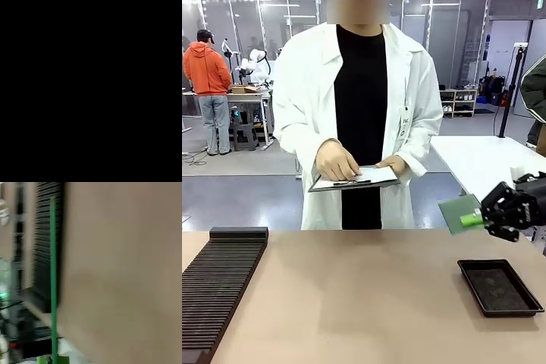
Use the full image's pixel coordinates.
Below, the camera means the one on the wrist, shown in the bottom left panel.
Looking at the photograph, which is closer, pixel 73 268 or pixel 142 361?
pixel 142 361

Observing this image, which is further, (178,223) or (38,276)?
(38,276)

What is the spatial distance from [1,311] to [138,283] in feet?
5.459

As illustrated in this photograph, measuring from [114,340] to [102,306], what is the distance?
0.075m

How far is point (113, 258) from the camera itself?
1.695 ft

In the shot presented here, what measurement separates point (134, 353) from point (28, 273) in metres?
0.542

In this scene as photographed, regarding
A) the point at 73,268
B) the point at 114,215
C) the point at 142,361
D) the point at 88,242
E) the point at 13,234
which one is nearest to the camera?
the point at 142,361

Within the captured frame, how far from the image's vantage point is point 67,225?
0.677 m

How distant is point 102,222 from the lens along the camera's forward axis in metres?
0.542

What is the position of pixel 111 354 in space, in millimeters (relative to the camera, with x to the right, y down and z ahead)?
(43, 162, 527)

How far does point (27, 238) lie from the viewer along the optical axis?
3.146 feet

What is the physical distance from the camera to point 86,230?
597 millimetres

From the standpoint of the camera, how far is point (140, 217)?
445 millimetres

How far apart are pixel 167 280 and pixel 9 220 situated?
161.7 cm

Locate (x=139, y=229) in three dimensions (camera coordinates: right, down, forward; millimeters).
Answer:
(83, -73, 450)

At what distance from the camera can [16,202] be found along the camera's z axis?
5.694 feet

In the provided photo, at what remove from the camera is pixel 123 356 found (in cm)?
49.2
